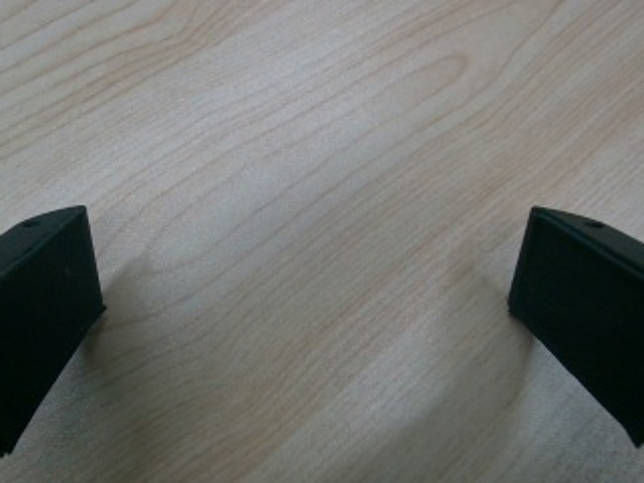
What's the camera's distance to pixel (194, 262)?
9.7 cm.
Pixel (294, 381) or pixel (198, 87), which one's closer?
Pixel (294, 381).
Under 20 cm from the camera, pixel (222, 282)?
Yes.
Tell me the distance between the camera and pixel (481, 323).
9.9 cm.
distance from camera to pixel (304, 248)?
10.1 cm.
From this vantage point, how far off is pixel (294, 162)?
11.0 cm.
